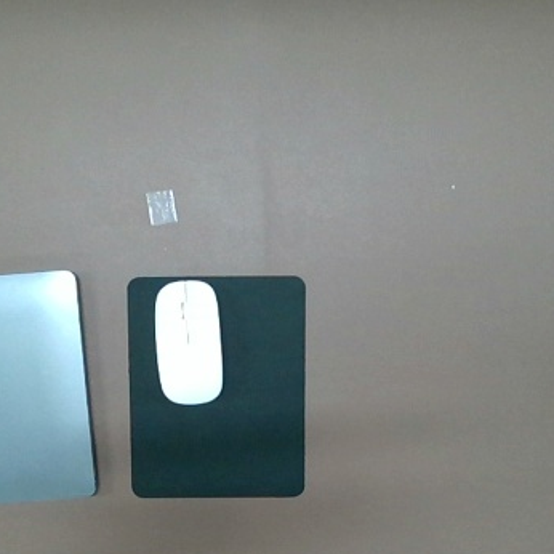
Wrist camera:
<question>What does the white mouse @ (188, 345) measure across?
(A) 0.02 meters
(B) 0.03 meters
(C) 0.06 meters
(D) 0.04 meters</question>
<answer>C</answer>
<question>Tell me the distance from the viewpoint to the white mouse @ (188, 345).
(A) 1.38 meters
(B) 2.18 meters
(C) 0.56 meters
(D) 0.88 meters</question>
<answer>C</answer>
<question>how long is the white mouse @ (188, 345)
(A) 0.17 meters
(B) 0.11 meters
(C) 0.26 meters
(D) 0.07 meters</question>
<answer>B</answer>
